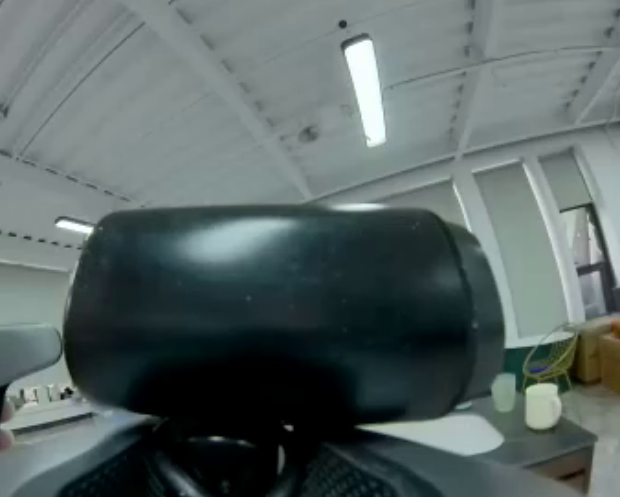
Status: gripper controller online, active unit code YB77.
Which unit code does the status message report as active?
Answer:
The active unit code is YB77.
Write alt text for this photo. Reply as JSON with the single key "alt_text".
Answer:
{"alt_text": "A dark, rounded cylindrical object held close to the camera in a bright room with a white ceiling."}
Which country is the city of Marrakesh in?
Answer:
Marrakesh is in Morocco.
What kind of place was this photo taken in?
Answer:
A large indoor room
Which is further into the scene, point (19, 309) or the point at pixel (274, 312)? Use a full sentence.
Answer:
Of point (19, 309) and the point at pixel (274, 312), the one farther from the camera is point (19, 309).
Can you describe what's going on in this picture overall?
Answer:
A dark, glossy cylindrical object is held right in front of a wide-angle camera and blocks much of the view. Behind it is a room with a white beamed ceiling, strip lights and tall windows with shades. A table with a pale mug and a cup stands to the right, with a yellow wire chair further back.
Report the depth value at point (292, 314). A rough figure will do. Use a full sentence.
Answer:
From the viewpoint of this photo, point (292, 314) is 7 cm away.
